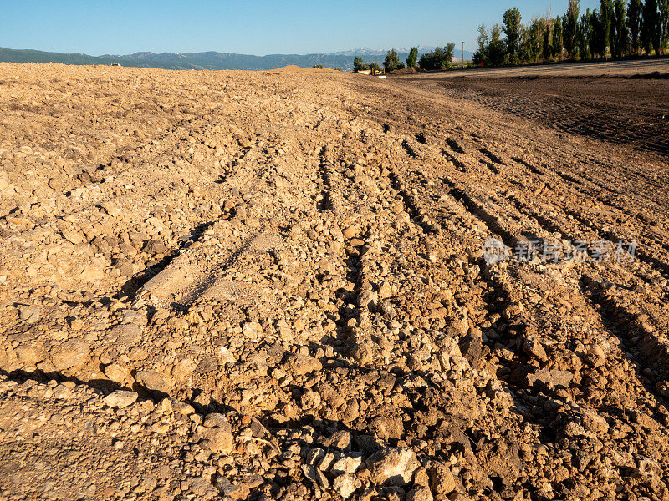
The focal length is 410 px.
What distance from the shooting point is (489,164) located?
7.42m

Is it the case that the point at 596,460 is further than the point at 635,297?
No

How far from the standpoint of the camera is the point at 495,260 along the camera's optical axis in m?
4.50

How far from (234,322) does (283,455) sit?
3.70ft

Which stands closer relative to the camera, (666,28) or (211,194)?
(211,194)

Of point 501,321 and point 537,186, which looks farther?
point 537,186

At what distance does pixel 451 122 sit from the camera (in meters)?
10.5

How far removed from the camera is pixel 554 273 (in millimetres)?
4391

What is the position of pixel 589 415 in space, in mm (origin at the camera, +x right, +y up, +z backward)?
(1715, -1109, -2736)

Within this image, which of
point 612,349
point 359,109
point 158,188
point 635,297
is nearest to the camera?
point 612,349

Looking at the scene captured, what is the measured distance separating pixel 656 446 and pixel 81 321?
3855 mm

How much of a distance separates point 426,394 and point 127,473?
1763 mm

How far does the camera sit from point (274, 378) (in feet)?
8.94

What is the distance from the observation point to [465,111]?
12.7 m

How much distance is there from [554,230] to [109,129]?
6.37m

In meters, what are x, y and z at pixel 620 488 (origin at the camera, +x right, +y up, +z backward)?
(1.66, -1.38, -2.36)

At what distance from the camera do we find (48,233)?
3.53 meters

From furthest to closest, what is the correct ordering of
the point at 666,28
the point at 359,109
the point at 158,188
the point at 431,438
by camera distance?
1. the point at 666,28
2. the point at 359,109
3. the point at 158,188
4. the point at 431,438

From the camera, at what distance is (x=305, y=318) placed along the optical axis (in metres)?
3.35

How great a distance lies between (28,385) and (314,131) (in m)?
6.69

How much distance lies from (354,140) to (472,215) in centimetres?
326

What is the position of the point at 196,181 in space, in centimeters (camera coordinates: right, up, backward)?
(-176, 88, -521)

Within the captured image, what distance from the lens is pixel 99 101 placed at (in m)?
7.21
